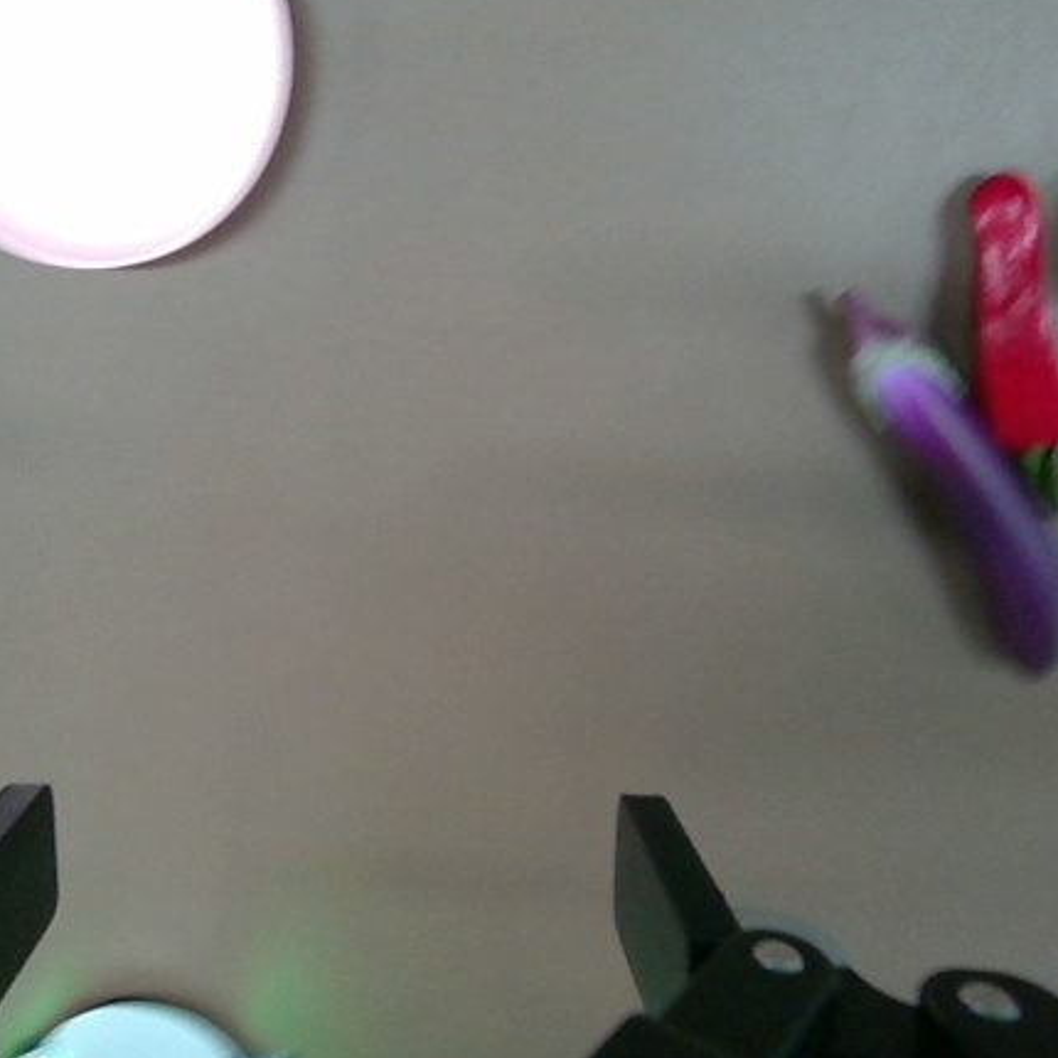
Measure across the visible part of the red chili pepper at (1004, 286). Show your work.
True size ~ 13.4 cm
Edge pixels: (984, 183), (1036, 446)
Size in the image = sqrt((1036 - 984)**2 + (446 - 183)**2) = 268 px
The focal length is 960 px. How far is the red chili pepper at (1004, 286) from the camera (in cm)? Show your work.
Depth = focal length * true size / size in the image = 960 * 13.4 / 268 = 48.0 cm
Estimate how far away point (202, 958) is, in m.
0.645
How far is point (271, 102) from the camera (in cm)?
44.3
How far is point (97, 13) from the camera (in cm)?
45.2
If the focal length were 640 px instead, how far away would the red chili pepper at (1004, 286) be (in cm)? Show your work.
Depth = focal length * true size / size in the image = 640 * 13.4 / 268 = 32.0 cm
